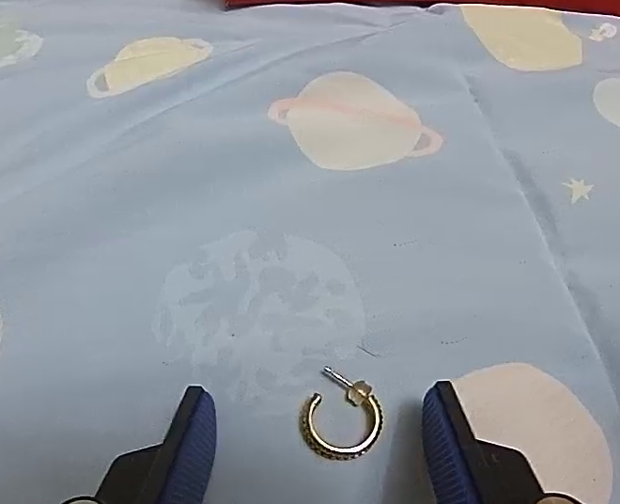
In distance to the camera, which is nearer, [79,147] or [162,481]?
[162,481]

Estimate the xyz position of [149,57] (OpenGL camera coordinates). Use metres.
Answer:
(-0.057, 0.069, -0.193)

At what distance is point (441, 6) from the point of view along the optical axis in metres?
0.218

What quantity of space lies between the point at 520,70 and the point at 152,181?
137 mm

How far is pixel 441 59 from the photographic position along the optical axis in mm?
198

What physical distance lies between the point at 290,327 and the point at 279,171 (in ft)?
0.161

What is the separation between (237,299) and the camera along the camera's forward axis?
0.464 ft

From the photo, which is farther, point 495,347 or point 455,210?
point 455,210

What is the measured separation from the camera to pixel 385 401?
0.421 feet

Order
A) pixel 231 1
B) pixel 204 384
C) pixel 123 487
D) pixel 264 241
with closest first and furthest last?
pixel 123 487 → pixel 204 384 → pixel 264 241 → pixel 231 1

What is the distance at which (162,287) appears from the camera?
0.142m

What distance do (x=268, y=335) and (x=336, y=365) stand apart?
0.018 m

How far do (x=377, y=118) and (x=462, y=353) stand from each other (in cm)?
8.0

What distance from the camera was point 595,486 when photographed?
4.58 inches

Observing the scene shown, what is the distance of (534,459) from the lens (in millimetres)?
121

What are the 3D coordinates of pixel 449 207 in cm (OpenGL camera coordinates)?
(3.9, 1.3, -16.1)

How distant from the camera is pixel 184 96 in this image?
0.595 ft

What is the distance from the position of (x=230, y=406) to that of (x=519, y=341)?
7.2 centimetres

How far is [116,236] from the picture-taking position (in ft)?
0.491

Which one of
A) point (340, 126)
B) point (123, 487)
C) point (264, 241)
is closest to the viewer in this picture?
point (123, 487)

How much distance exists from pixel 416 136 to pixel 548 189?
44 millimetres

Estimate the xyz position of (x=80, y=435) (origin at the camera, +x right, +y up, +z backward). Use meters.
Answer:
(-0.052, -0.041, -0.119)
